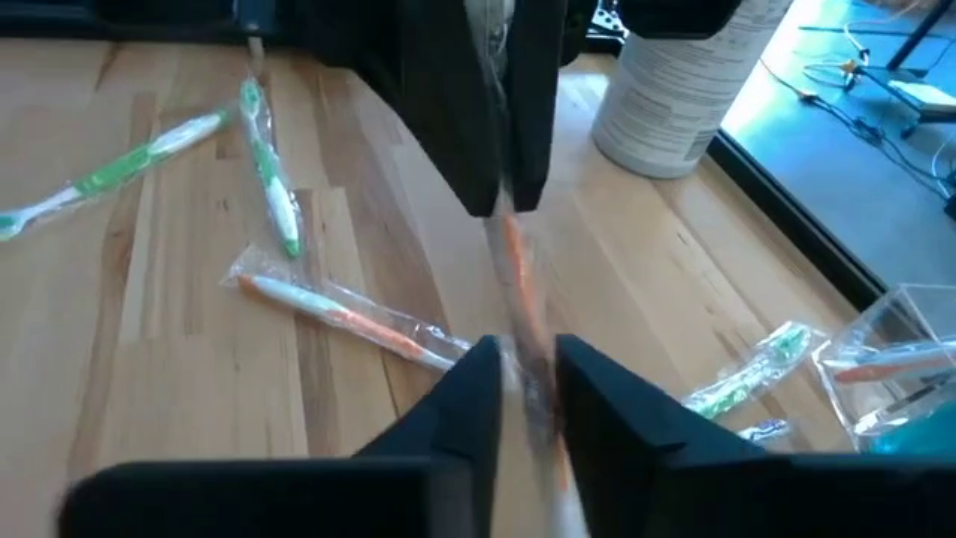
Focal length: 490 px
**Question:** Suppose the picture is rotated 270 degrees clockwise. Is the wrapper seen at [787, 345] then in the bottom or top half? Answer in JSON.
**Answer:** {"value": "top"}

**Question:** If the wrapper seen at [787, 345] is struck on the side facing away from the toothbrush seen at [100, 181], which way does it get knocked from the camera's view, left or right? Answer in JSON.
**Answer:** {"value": "left"}

